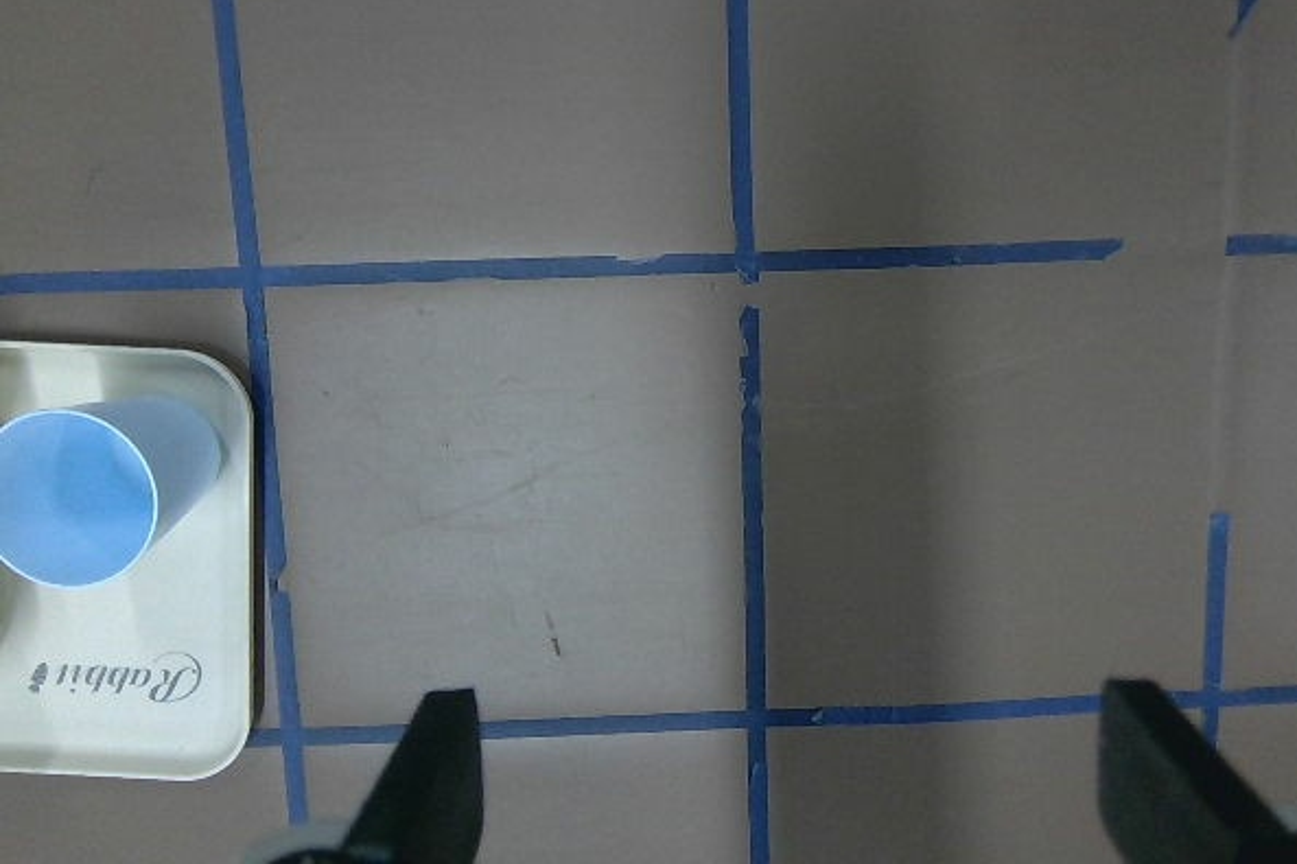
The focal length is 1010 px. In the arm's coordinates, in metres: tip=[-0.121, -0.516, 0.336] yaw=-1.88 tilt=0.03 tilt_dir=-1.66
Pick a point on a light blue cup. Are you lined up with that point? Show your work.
Light blue cup: pixel (99, 480)
Spot straight below the gripper: (713, 384)
Gap right in the picture ≈ -0.298 m
Gap up in the picture ≈ -0.037 m
Picture right, in the arm's axes = (cos(yaw), sin(yaw)) = (cos(-1.88), sin(-1.88)) = (-0.304, -0.953)
Picture up, in the arm's axes = (-sin(yaw), cos(yaw)) = (0.953, -0.304)
Move = gap right × picture right + gap up × picture up = -0.298 × (-0.304, -0.953) + (-0.037) × (0.953, -0.304) = (0.055, 0.295) m
Goal = tip + move = (-0.121, -0.516) + (0.055, 0.295) = (-0.066, -0.221) m
Length of the move = √(0.055² + 0.295²) = 0.300 m
Lined up (within 0.02 m)? 0.300 ≥ 0.02, so no
